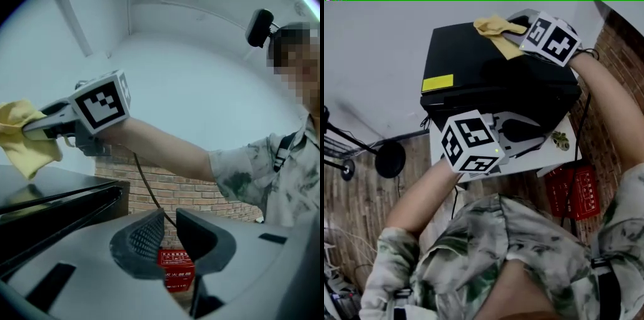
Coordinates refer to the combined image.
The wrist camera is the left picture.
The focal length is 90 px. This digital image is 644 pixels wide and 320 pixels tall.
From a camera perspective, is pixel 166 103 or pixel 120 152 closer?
pixel 166 103

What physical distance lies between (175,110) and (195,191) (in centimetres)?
65.8

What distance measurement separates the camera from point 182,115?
0.612 meters

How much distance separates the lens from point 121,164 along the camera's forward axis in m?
0.762

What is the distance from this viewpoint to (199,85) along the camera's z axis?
62.4 centimetres

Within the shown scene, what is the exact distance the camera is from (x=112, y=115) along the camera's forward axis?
0.122 meters

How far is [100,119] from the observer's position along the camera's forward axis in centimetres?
11.6

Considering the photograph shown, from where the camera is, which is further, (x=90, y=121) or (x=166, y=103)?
(x=166, y=103)

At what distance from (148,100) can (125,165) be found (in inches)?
20.83

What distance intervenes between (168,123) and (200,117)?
0.249 metres

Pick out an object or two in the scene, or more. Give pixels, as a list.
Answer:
- fridge [34, 194]
- cloth [22, 140]

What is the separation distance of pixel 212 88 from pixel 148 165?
0.871 m

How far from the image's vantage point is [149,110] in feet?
2.009

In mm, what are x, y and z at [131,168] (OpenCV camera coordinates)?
(-232, 73, 758)

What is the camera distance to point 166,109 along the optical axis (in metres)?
0.613

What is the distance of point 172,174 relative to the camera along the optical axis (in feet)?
2.464

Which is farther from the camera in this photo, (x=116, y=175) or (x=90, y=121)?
(x=116, y=175)

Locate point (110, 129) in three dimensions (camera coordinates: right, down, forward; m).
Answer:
(-0.087, -0.054, 0.155)
